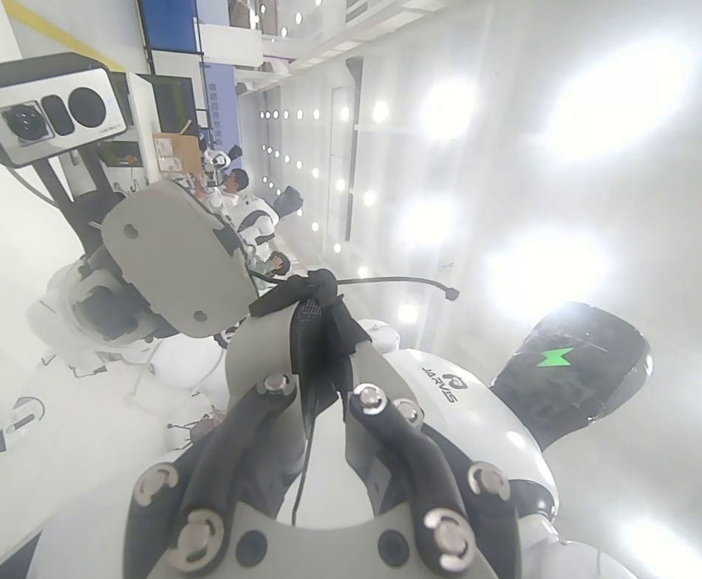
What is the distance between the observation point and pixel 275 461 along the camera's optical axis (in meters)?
0.086

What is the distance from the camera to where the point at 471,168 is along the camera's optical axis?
10.108 ft

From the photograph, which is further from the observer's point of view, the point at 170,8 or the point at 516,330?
the point at 170,8

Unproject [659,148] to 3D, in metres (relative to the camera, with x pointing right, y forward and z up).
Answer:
(1.653, 1.957, 0.741)

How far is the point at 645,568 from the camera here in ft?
6.609

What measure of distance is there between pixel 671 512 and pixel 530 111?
2.781 metres

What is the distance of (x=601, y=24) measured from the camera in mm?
2143

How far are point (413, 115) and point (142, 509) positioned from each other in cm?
443.0

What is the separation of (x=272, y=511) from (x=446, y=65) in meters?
3.967

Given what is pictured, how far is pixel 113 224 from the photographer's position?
0.129 m

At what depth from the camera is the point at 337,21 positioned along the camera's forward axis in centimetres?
457.5

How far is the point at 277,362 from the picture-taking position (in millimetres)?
103

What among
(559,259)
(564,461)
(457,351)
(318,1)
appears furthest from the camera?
(318,1)

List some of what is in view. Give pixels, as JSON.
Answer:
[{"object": "thin black zip tie", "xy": [398, 280]}]

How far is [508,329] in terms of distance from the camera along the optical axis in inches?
115.46

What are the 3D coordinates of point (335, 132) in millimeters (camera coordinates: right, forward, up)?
(-308, 5926, 2668)

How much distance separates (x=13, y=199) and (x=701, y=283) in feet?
9.072

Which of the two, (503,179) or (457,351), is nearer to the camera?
(503,179)
